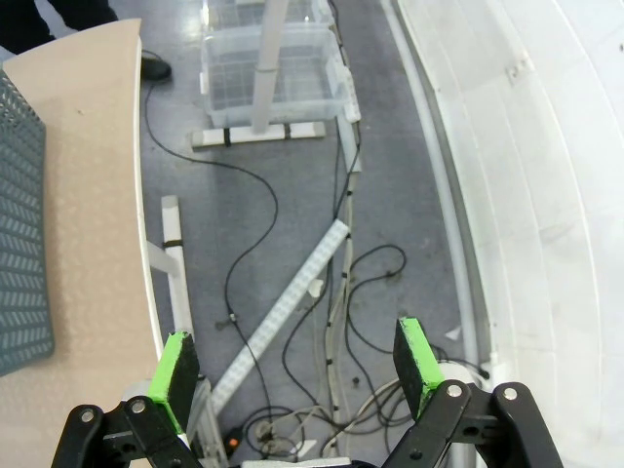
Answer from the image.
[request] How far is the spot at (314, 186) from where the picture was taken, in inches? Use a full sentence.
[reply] From where the picture was taken, the spot at (314, 186) is about 50.6 in away.
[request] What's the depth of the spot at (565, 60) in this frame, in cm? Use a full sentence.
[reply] From the lens, the spot at (565, 60) is about 70.2 cm away.
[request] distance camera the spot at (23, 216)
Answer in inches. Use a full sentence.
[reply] Measured from the camera, the spot at (23, 216) is 10.4 in away.
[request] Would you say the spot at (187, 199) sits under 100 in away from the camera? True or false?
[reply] True
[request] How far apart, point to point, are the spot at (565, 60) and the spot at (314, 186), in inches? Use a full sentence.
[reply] The direct distance between the spot at (565, 60) and the spot at (314, 186) works out to 37.6 in.
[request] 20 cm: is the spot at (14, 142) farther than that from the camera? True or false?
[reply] True
